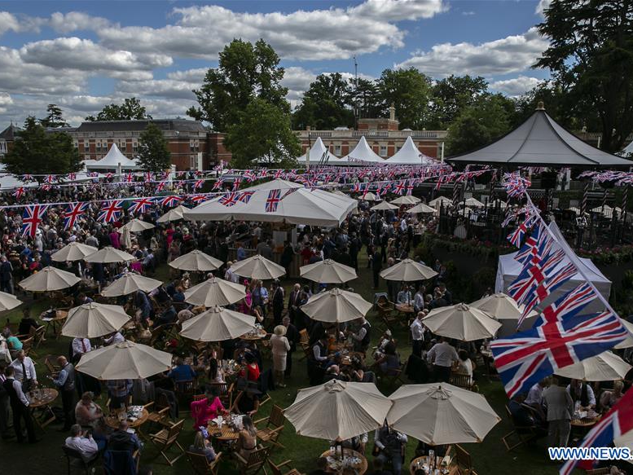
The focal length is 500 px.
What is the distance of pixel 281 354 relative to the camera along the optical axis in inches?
422

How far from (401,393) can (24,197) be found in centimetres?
3620

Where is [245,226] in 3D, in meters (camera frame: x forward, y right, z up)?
(23.12, -3.30, 0.49)

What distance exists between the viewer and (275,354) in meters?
10.8

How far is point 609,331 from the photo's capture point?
5365 millimetres

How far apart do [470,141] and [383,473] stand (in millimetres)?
45842

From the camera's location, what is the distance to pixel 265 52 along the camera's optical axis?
56.5 m

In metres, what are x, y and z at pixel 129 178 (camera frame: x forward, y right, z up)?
(37.37, -14.14, 4.43)

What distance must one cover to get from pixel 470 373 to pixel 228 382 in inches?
200

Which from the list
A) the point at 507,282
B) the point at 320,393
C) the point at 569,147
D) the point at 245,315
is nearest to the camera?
the point at 320,393

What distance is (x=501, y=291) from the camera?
1328 centimetres

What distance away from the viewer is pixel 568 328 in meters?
5.90

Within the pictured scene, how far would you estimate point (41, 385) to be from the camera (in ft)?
34.3

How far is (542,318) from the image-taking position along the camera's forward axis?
22.1 ft

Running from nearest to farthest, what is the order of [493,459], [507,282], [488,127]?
[493,459] → [507,282] → [488,127]

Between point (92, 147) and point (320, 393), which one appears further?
point (92, 147)

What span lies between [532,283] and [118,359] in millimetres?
7084

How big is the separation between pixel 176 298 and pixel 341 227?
417 inches

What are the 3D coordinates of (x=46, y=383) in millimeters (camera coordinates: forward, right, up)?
(10892, -5961, -3212)

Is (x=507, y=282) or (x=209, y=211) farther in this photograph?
(x=209, y=211)

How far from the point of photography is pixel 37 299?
16424 millimetres

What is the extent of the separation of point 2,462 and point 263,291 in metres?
7.29

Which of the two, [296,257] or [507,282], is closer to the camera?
[507,282]
